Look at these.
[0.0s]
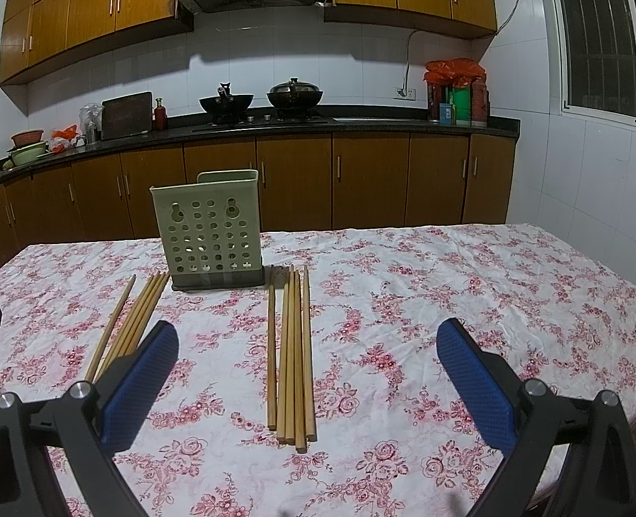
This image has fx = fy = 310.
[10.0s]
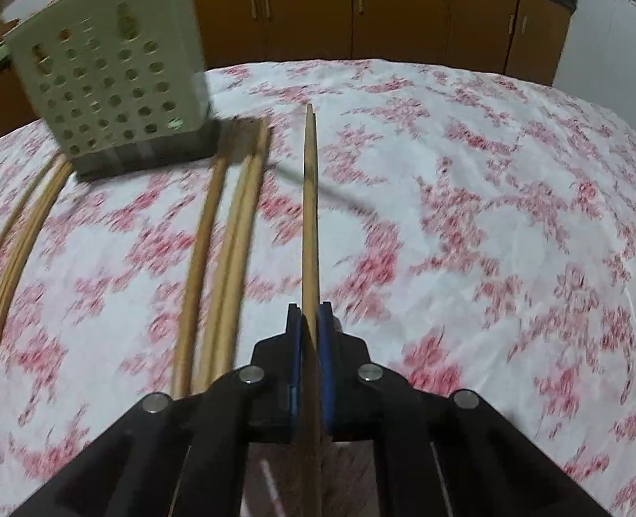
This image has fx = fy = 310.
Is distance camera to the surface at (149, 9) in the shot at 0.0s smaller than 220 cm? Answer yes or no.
yes
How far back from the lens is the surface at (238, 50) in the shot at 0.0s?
approx. 168.8 cm
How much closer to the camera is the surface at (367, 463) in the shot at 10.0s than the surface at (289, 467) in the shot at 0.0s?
9.1 cm
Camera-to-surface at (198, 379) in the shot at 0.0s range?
approx. 26.4 cm
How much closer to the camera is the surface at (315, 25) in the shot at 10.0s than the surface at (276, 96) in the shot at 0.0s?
53.3 cm
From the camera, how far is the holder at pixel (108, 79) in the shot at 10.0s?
approx. 13.8 cm
